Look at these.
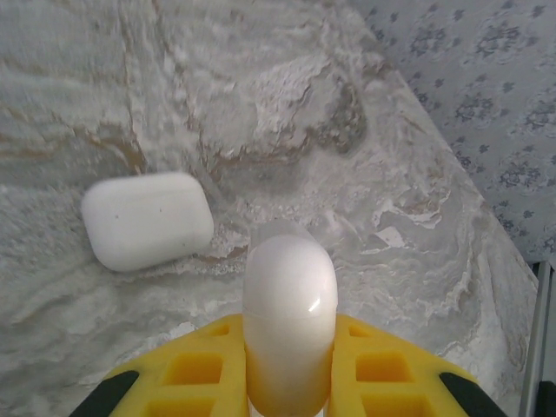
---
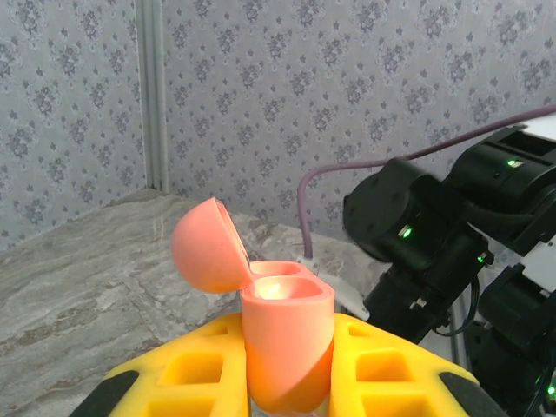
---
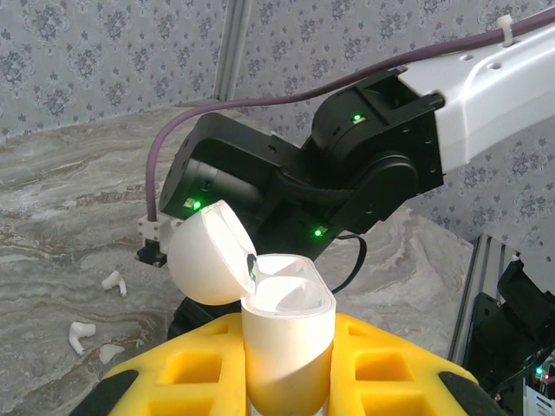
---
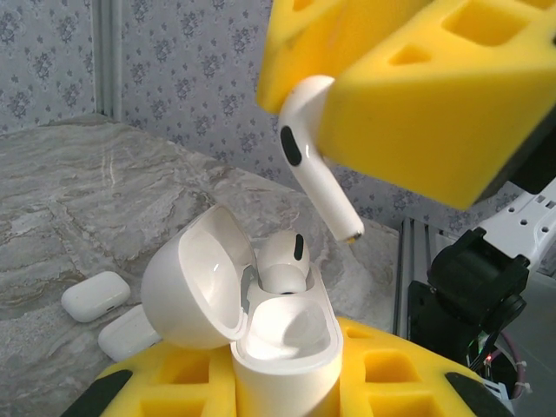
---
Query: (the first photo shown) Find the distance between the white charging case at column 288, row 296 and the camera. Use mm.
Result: roughly 69 millimeters
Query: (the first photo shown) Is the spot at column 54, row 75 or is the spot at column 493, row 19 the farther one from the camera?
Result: the spot at column 493, row 19
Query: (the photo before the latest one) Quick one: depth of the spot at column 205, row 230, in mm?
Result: roughly 68 millimeters
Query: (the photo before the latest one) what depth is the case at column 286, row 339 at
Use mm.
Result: roughly 68 millimeters
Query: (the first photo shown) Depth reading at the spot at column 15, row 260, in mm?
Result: roughly 140 millimeters
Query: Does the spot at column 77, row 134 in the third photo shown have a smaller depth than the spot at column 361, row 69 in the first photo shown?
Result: no
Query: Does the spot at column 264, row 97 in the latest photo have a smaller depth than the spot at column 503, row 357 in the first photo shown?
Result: yes
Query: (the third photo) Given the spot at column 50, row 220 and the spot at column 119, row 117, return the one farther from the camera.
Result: the spot at column 119, row 117
